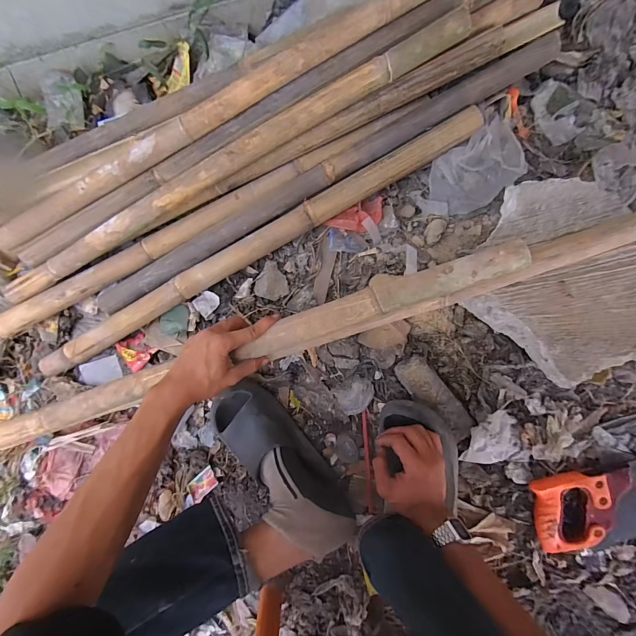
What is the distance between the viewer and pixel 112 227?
589 mm

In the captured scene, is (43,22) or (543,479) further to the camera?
(43,22)

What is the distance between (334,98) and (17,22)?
609mm

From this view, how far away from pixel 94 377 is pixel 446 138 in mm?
781

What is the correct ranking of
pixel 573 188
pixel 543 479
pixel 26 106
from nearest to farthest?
pixel 573 188, pixel 543 479, pixel 26 106

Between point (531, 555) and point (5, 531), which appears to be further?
point (5, 531)

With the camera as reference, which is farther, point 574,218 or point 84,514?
point 574,218

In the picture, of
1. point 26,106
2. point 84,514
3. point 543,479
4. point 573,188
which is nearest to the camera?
point 84,514

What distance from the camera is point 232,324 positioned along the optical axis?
476 millimetres

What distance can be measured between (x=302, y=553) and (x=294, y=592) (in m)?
0.192

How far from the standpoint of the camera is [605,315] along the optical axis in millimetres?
484

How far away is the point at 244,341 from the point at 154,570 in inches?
12.48

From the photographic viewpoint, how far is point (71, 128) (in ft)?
2.458

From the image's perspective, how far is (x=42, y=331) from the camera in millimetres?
669

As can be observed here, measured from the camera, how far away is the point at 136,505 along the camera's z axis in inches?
14.27

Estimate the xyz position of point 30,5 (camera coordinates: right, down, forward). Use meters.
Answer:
(-0.504, -0.550, 0.587)

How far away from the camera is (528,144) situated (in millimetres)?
575

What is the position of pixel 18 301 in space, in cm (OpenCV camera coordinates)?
(-55.4, -3.1, 61.8)

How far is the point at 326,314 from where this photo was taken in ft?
1.496

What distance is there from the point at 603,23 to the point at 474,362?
597 millimetres

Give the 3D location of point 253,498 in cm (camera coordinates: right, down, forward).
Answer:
(-12.0, 33.6, 62.1)

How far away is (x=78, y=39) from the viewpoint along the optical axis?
2.147 feet

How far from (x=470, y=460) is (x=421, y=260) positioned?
340mm
